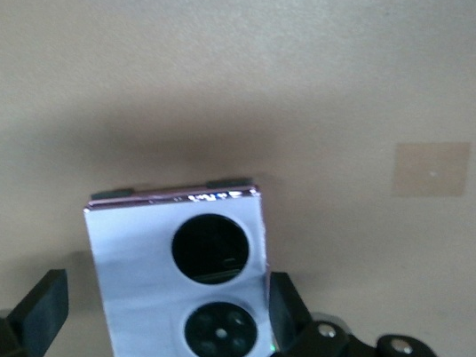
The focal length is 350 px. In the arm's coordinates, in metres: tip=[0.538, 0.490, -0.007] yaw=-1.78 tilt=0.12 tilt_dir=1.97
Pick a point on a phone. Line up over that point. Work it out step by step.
Phone: pixel (180, 254)
Spot straight below the gripper: (171, 278)
Offset right in the picture ≈ 0.007 m
Offset up in the picture ≈ 0.021 m
Picture right, in the arm's axes = (cos(yaw), sin(yaw)) = (cos(-1.78), sin(-1.78)) = (-0.208, -0.978)
Picture up, in the arm's axes = (-sin(yaw), cos(yaw)) = (0.978, -0.208)
Move = offset right × picture right + offset up × picture up = 0.007 × (-0.208, -0.978) + 0.021 × (0.978, -0.208) = (0.019, -0.011) m
New position = tip + move = (0.538, 0.490) + (0.019, -0.011) = (0.557, 0.479) m
Length of the move = √(0.019² + (-0.011)²) = 0.022 m
Already lined up (within 0.02 m)? 0.022 ≥ 0.02, so no
